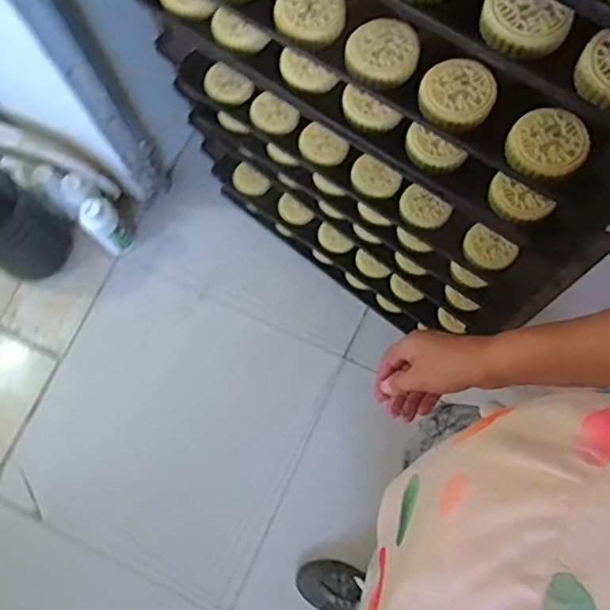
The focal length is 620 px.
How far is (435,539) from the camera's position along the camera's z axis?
0.296m

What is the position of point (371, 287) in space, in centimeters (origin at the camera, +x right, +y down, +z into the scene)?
(12.2, -3.2, 115.2)

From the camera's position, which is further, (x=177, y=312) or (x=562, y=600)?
(x=177, y=312)

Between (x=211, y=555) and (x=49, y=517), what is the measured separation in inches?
13.92

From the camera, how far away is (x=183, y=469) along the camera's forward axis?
1.386 meters

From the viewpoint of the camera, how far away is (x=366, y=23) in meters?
0.617

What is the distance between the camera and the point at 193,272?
4.787 feet

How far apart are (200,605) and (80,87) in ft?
3.411

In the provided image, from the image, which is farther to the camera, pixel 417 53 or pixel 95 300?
pixel 95 300

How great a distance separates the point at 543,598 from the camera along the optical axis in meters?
0.239

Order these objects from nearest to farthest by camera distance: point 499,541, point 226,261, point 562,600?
point 562,600, point 499,541, point 226,261

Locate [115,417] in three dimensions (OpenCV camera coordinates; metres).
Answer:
(-0.427, 0.252, 1.401)

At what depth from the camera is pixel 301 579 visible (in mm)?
1248

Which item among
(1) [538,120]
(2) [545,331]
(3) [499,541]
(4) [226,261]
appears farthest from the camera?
(4) [226,261]

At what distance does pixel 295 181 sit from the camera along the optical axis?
3.364 feet

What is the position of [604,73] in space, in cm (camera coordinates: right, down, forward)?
(23.6, -18.3, 49.1)

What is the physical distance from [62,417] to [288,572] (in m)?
0.601

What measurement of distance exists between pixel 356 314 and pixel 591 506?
1154mm

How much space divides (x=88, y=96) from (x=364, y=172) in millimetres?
547

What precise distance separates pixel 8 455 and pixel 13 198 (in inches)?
22.44

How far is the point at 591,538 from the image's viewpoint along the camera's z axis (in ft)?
0.760

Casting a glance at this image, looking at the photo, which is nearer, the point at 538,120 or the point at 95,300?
the point at 538,120

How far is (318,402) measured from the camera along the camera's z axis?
4.617 feet
